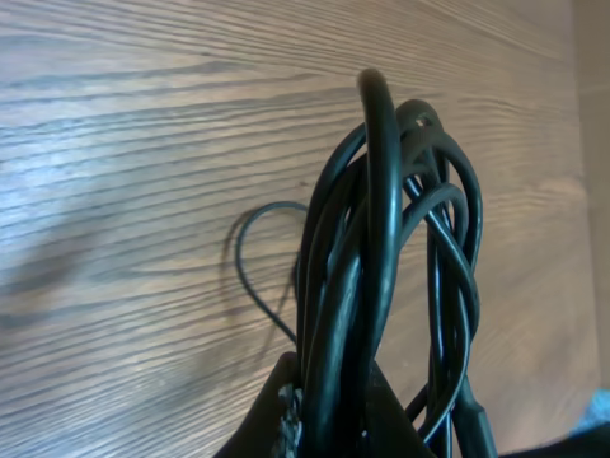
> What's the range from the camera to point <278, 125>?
Roughly 11.7 in from the viewpoint.
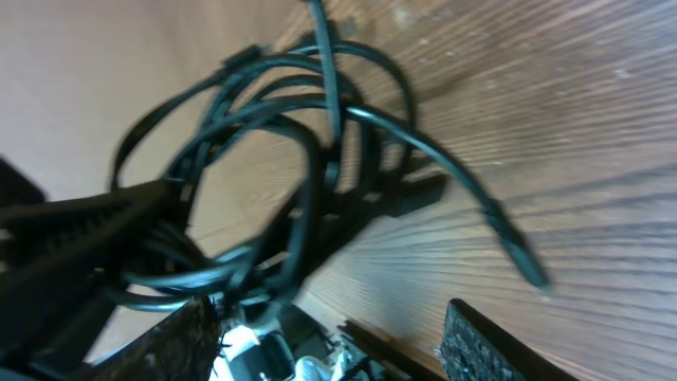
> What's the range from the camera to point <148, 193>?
Roughly 6.0 in from the viewpoint.
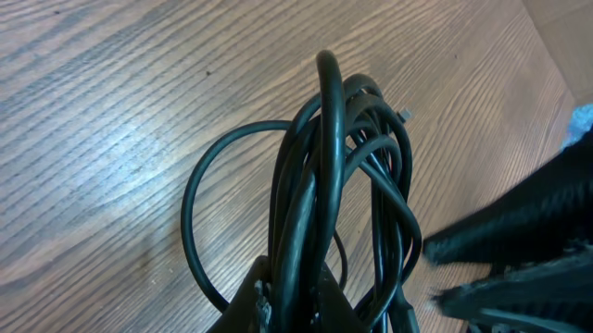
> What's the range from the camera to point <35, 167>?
Roughly 7.4 in from the viewpoint.
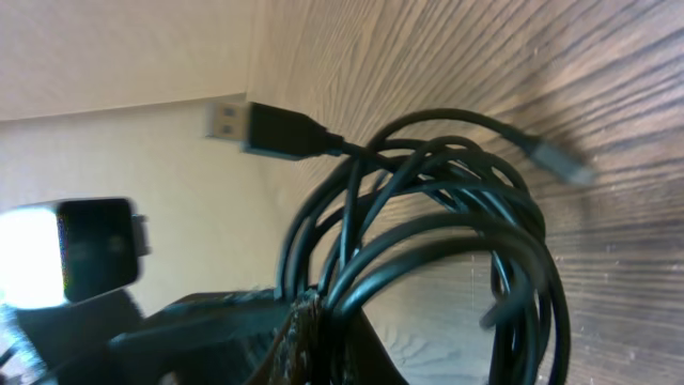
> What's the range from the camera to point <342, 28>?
Roughly 12.8 in from the viewpoint.
